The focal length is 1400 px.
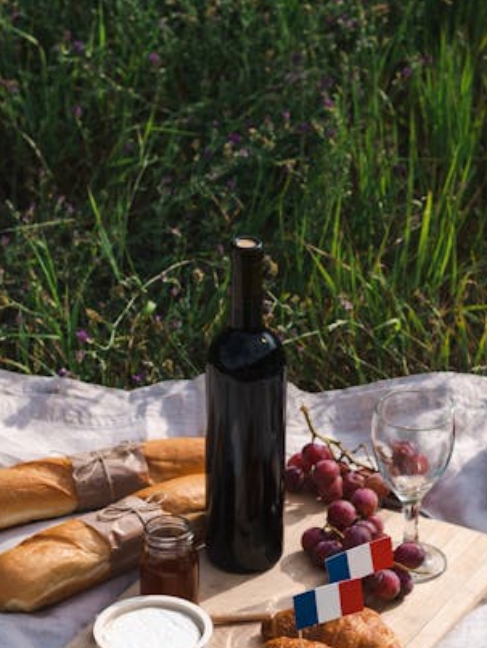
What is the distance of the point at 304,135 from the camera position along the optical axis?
4.32 m

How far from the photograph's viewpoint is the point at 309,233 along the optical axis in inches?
164

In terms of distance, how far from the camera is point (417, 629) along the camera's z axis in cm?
277

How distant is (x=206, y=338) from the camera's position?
399cm

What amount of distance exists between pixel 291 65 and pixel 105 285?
0.90 m

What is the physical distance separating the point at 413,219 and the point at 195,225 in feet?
2.36

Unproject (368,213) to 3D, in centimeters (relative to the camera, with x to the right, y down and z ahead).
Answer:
(38, -33, 419)

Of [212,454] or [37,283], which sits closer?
[212,454]

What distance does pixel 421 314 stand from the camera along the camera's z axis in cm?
399

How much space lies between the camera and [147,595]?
278cm

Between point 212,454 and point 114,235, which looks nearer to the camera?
point 212,454

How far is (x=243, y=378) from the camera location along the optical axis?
2768 mm

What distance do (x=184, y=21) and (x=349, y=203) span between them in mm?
930

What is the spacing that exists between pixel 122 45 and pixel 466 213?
4.01ft

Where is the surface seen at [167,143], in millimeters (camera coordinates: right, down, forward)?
(-242, -578, 4522)

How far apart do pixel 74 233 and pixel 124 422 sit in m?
0.83

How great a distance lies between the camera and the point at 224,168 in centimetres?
417

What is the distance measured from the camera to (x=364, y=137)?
441 cm

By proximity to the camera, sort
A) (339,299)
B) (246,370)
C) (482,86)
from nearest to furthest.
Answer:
(246,370) < (339,299) < (482,86)

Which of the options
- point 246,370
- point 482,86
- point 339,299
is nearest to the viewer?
point 246,370

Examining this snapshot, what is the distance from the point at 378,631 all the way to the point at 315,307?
1.50 meters

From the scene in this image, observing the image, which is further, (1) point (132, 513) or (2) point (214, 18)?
(2) point (214, 18)

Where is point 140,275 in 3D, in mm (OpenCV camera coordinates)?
(-317, -148, 4322)
